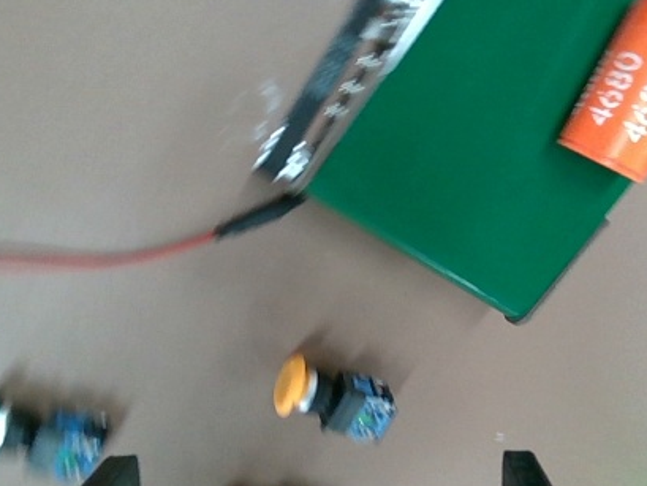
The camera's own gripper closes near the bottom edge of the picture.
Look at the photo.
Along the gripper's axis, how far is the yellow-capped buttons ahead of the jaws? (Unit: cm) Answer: around 24.6 cm
